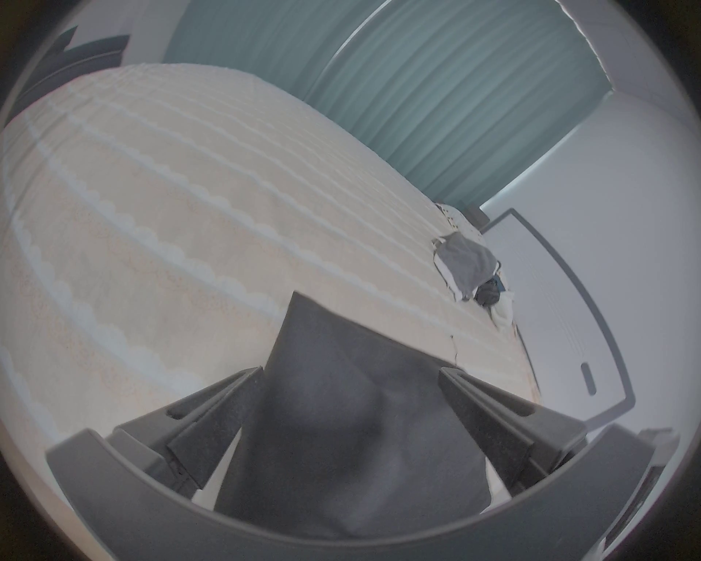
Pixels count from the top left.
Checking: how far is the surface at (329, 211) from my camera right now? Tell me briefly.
The surface at (329, 211) has a depth from the camera of 11.0in.

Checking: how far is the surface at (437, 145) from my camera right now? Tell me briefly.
The surface at (437, 145) has a depth from the camera of 46.9in.

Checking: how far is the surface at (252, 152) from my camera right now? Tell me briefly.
The surface at (252, 152) has a depth from the camera of 9.5in.

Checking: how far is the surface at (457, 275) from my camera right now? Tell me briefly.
The surface at (457, 275) has a depth from the camera of 17.3in.

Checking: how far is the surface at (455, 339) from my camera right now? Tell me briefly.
The surface at (455, 339) has a depth from the camera of 12.5in.

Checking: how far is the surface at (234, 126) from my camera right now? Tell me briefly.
The surface at (234, 126) has a depth from the camera of 9.9in.

